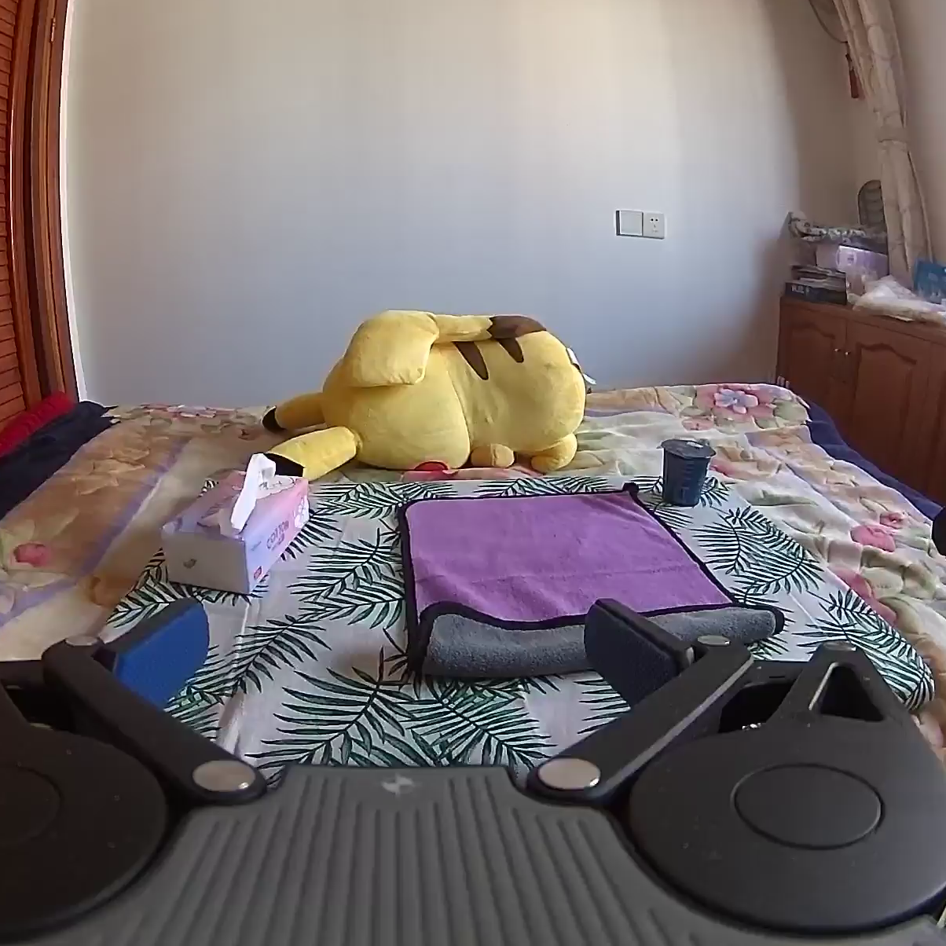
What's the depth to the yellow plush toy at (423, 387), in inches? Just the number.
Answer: 31.1
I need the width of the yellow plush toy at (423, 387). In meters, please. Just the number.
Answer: 0.213
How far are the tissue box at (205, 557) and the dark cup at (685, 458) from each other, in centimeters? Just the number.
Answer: 52.3
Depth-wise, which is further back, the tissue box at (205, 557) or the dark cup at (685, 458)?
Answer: dark cup
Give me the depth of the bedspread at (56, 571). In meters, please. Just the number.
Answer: 0.515
